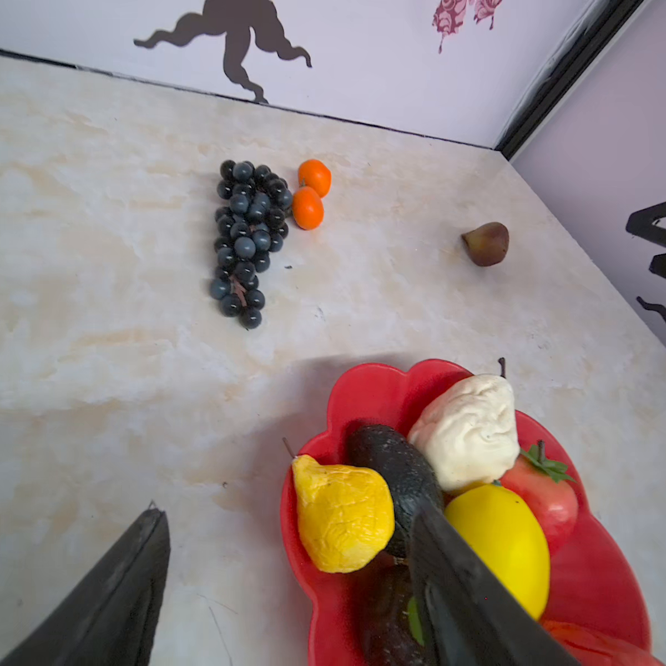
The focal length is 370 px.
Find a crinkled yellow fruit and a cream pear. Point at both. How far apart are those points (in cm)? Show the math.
Crinkled yellow fruit: at (342, 520), depth ≈ 19.4 cm
Cream pear: at (467, 425), depth ≈ 25.9 cm
Gap across the image ≈ 10.1 cm
Depth gap = 25.9 - 19.4 = 6.5 cm
Total distance = √(gap across the image² + depth gap²) = √(10.1² + 6.5²) = 12.0 cm
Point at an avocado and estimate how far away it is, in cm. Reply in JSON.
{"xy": [392, 462], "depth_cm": 24.4}
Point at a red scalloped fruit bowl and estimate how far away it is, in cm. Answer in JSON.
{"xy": [600, 575], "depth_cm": 26.6}
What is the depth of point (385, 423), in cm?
29.6
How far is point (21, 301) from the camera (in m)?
0.274
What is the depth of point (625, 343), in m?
0.519
